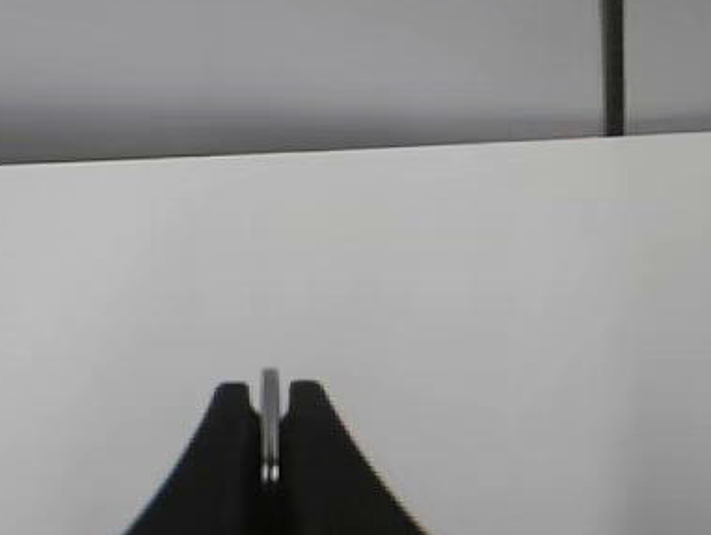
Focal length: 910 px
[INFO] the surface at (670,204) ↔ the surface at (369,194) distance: 0.108 meters.
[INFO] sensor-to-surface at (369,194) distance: 0.361 meters.
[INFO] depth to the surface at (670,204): 0.326 meters.
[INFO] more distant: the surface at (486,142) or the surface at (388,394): The surface at (486,142).
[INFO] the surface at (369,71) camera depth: 0.355 meters.
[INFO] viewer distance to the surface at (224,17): 0.343 meters.
